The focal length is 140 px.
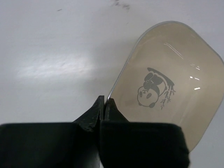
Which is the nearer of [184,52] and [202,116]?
[184,52]

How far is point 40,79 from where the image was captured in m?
0.205

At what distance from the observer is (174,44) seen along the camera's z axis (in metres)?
0.189

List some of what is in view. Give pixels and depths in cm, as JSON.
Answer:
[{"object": "cream rounded-square plate", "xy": [168, 87], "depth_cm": 19.9}]

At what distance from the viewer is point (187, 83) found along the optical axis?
203mm

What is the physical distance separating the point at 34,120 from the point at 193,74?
253 millimetres

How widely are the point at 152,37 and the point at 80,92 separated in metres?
0.130

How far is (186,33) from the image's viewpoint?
201mm

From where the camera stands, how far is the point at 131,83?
0.192 meters

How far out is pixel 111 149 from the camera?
1.20 inches

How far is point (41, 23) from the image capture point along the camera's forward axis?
193 mm

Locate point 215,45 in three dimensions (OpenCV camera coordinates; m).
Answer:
(0.166, -0.063, 0.218)

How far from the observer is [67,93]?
0.211 meters

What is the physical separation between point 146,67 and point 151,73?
12 mm

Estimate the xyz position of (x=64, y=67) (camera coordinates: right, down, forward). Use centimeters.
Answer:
(-7.2, -2.6, 20.5)

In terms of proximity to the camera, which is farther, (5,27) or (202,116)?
(202,116)

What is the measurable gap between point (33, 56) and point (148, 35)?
167mm
